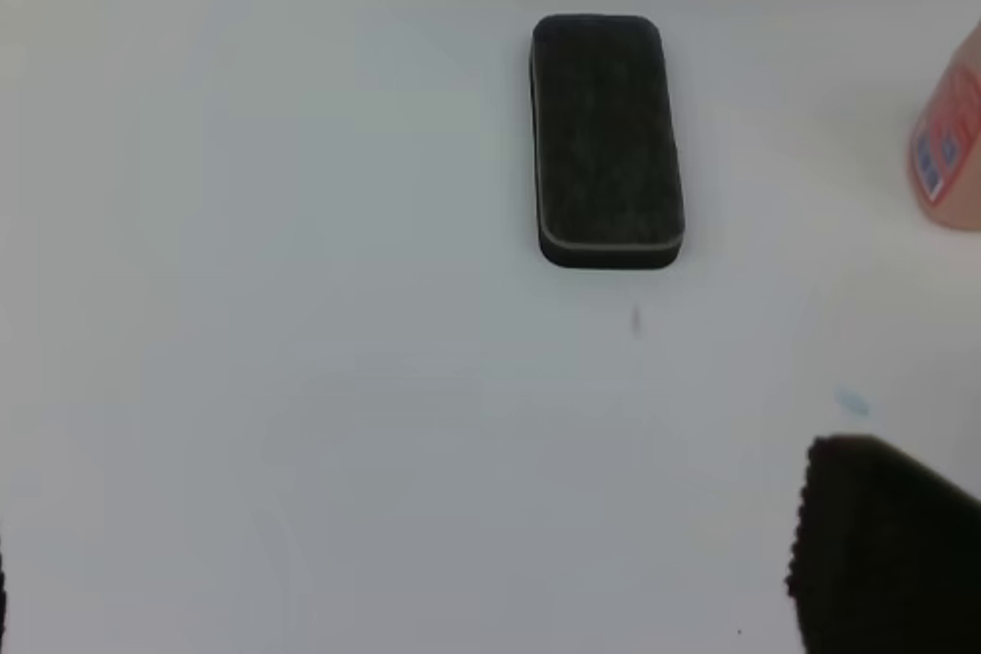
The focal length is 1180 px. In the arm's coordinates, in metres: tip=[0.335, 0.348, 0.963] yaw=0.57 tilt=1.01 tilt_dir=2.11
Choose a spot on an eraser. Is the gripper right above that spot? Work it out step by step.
Eraser: at (607, 138)
Where the gripper would land: below the image
Error right in the image ≈ 0.099 m
Error up in the image ≈ 0.219 m
Image right, in the arm's axes = (cos(yaw), sin(yaw)) = (cos(0.57), sin(0.57)) = (0.842, 0.540)
Image up, in the arm's axes = (-sin(yaw), cos(yaw)) = (-0.540, 0.842)
Move = error right × image right + error up × image up = 0.099 × (0.842, 0.540) + 0.219 × (-0.540, 0.842) = (-0.035, 0.238) m
Goal = tip + move = (0.335, 0.348) + (-0.035, 0.238) = (0.300, 0.586) m
Length of the move = √((-0.035)² + 0.238²) = 0.241 m
Lined up (within 0.02 m)? 0.241 ≥ 0.02, so no
